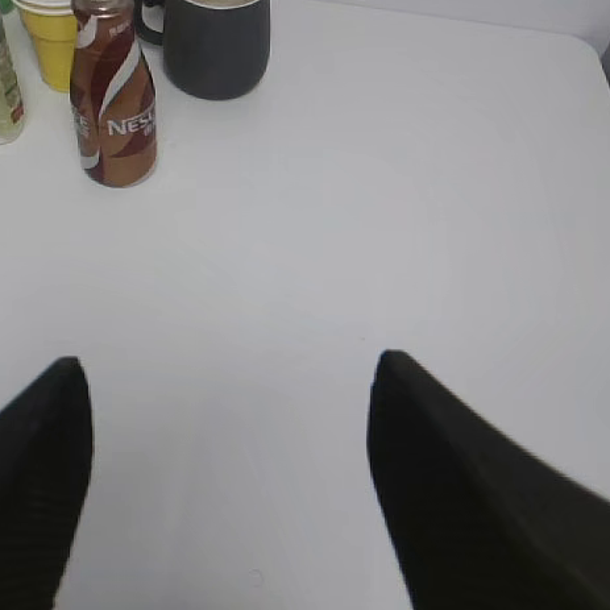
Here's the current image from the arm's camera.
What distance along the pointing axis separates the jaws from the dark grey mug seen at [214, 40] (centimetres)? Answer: 42 centimetres.
